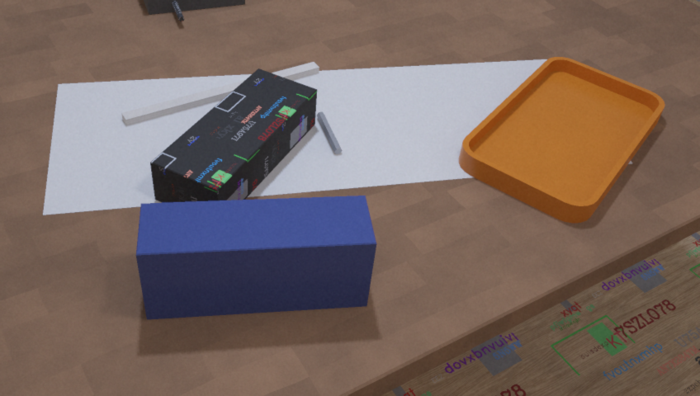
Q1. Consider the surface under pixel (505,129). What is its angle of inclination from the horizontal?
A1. 0°

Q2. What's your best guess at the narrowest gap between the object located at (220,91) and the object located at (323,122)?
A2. 0.072 m

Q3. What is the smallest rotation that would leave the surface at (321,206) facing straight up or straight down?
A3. 0°

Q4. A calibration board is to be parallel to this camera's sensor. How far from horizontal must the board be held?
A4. 48°

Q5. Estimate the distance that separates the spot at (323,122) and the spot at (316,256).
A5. 0.244 m

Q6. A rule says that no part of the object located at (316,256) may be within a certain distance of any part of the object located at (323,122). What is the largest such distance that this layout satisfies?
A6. 0.138 m

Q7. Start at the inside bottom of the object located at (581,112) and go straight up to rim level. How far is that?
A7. 0.016 m

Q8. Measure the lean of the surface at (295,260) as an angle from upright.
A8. 0°

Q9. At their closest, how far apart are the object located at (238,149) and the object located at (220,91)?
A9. 0.024 m

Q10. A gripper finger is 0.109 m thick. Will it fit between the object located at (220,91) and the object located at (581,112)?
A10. Yes

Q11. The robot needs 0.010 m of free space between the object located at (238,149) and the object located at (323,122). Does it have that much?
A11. No

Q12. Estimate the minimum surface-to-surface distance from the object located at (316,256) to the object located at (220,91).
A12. 0.195 m

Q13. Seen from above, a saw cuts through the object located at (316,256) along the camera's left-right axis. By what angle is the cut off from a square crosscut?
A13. 77°

